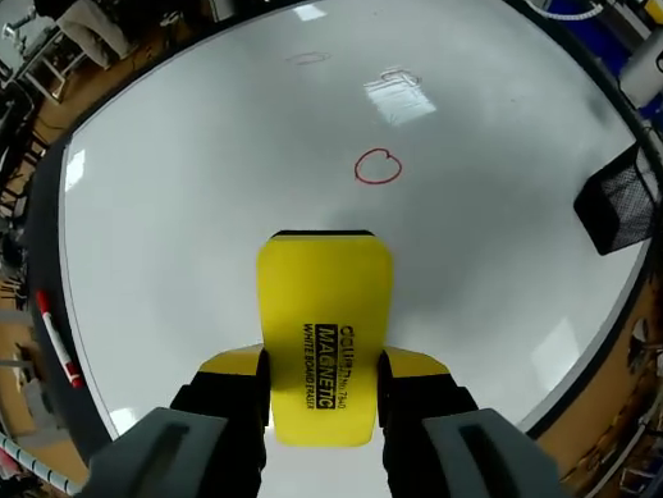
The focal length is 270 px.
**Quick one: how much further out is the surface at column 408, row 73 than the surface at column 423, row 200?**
3.4 cm

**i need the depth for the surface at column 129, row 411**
16.4 cm

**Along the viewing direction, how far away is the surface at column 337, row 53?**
24.5 cm

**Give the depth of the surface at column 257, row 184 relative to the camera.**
20.9 cm

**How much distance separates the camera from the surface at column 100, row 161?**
23.0 cm

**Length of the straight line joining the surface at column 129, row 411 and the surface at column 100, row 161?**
28.7 cm

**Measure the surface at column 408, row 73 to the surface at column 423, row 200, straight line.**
15.1 cm

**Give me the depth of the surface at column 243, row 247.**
19.7 cm

